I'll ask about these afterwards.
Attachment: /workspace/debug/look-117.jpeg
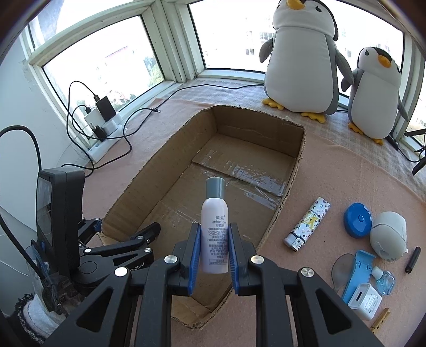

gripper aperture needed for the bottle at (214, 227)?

0.019 m.

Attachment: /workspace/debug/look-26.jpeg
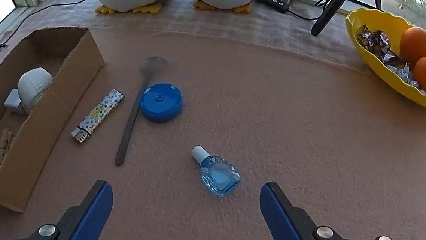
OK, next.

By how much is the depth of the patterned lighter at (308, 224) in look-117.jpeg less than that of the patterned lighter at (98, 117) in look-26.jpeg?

0.094 m.

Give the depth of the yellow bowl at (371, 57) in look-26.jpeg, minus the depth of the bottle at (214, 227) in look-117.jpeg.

0.115 m.

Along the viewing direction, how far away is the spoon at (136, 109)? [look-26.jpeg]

0.273 m.

